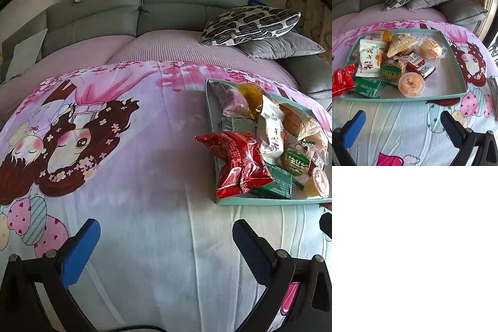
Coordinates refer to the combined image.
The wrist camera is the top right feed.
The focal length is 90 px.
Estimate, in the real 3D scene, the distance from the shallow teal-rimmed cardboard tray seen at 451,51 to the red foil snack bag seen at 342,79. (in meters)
Around 0.276m
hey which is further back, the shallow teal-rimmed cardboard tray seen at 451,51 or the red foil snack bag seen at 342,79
The shallow teal-rimmed cardboard tray
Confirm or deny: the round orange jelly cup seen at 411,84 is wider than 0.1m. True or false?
False
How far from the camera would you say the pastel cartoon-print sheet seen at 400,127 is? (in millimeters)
Around 160mm
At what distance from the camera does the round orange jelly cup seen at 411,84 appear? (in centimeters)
Around 16.0cm
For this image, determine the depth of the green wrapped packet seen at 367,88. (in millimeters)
Around 174mm
